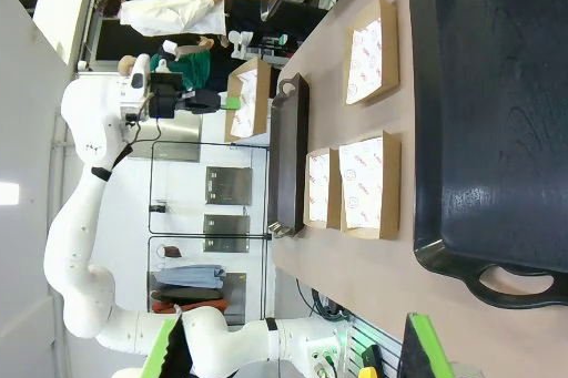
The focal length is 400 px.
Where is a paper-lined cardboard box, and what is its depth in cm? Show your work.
Location: (323, 179)
Edges: (321, 228), (324, 149)
Apparent size = √((324 − 321)² + (228 − 149)²) = 79 px
Actual size ≈ 14.7 cm
Depth = focal length × actual size ÷ apparent size = 400 × 14.7 ÷ 79 = 74.4 cm
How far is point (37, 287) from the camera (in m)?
3.224
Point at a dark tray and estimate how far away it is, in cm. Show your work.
Location: (283, 162)
Edges: (285, 234), (291, 79)
Apparent size = √((291 − 285)² + (234 − 79)²) = 155 px
Actual size ≈ 41.1 cm
Depth = focal length × actual size ÷ apparent size = 400 × 41.1 ÷ 155 = 106.1 cm
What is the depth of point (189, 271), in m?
4.058
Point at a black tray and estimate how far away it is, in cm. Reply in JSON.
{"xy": [525, 27], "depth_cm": 28.8}
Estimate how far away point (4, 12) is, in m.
2.065
